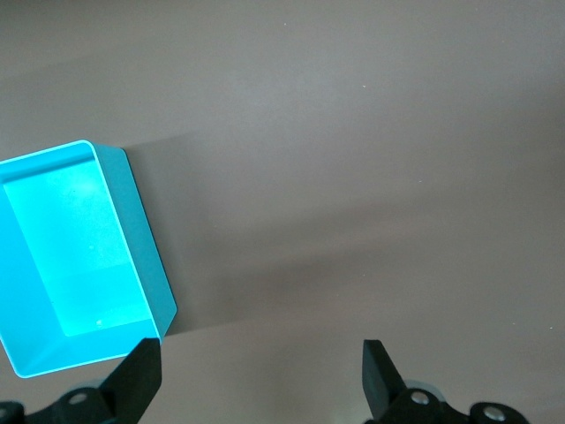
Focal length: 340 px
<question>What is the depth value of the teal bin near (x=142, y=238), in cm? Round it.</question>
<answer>54</answer>
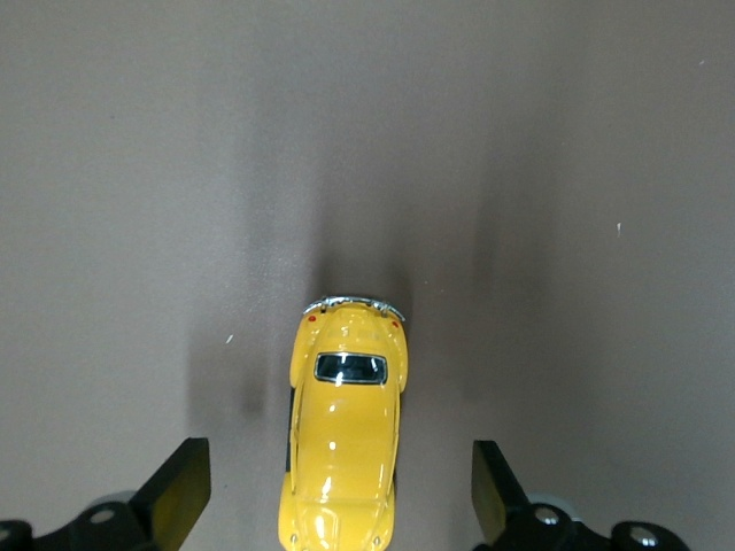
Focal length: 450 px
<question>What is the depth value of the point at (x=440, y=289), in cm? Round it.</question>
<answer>19</answer>
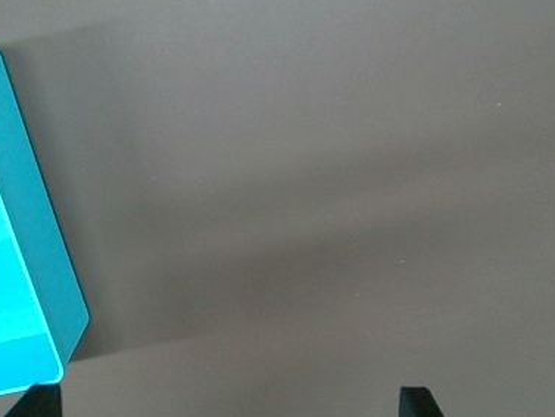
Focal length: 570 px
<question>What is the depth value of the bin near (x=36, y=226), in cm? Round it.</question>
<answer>53</answer>
